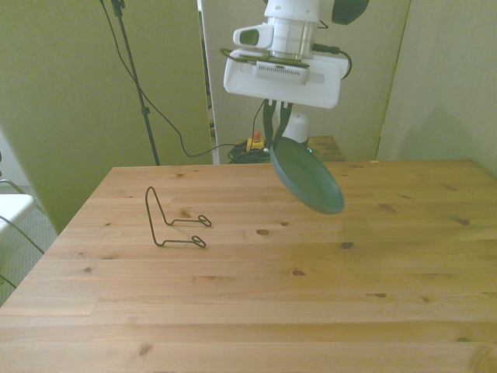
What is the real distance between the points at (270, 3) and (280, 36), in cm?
5.1
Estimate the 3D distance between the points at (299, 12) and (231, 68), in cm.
13.7
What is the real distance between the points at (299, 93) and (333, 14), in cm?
14.8
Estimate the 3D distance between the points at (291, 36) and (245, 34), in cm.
7.4
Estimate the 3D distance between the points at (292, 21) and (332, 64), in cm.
9.2
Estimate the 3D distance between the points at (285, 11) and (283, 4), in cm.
1.0
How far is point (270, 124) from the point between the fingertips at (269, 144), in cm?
4.5
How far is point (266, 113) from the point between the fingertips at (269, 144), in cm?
6.6
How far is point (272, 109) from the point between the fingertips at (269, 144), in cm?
7.3
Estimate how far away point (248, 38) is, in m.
0.472
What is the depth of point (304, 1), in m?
0.431
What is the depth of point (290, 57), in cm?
47.7
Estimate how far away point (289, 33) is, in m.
0.448
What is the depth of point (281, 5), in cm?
43.7
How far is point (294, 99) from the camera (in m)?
0.517
